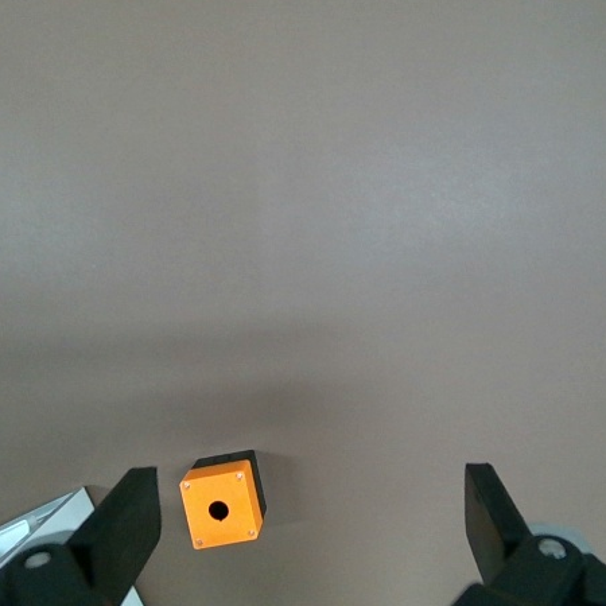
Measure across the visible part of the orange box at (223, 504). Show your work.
Physical span ~ 9.4 cm
Opposite edges: (215, 457), (231, 543)
Span in pixels = sqrt((231 - 215)**2 + (543 - 457)**2) = 87 px
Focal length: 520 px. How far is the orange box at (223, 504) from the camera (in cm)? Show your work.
Distance = focal length * physical span / span in pixels = 520 * 9.4 / 87 = 56.2 cm
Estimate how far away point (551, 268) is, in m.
0.592
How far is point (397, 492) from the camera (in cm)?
61.8
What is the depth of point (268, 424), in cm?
61.5
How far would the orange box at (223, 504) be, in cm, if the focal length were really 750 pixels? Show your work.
Distance = focal length * physical span / span in pixels = 750 * 9.4 / 87 = 81.0 cm
